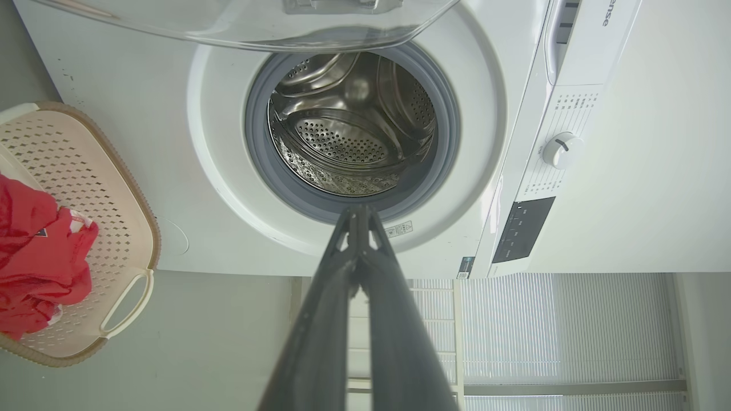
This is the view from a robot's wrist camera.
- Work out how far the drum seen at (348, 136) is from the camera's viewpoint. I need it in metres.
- 0.859 m.
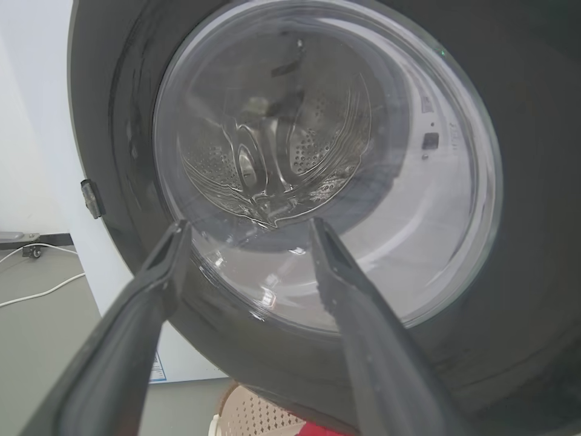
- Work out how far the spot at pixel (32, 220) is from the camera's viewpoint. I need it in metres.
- 0.945 m.
